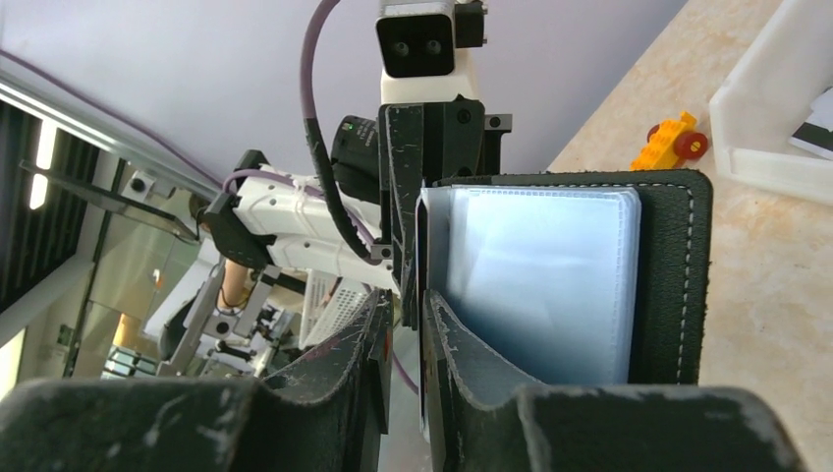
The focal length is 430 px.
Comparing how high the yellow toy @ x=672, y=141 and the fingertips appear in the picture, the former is higher.
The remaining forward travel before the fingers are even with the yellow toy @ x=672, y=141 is 27 cm.
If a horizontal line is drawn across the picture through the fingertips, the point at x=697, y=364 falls below it.
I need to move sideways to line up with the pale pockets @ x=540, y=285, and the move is 4 cm right.
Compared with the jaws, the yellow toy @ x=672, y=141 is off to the right.
